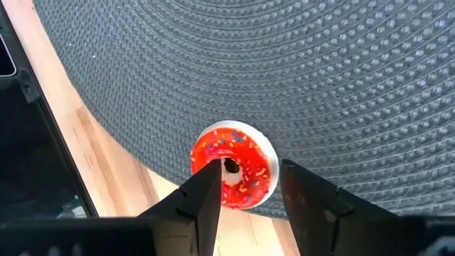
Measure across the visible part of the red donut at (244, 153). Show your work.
Real size ≈ 4.6 cm
Opposite edges: (204, 130), (269, 196)
Apparent size = √((269 − 204)² + (196 − 130)²) = 93 px
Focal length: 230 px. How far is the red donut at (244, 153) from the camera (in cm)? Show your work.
Depth = focal length × real size ÷ apparent size = 230 × 4.6 ÷ 93 = 11.4 cm
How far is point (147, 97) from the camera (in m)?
0.16
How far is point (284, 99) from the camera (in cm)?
11.3
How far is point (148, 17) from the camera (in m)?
0.14
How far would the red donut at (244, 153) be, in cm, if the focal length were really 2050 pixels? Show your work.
Depth = focal length × real size ÷ apparent size = 2050 × 4.6 ÷ 93 = 101.4 cm
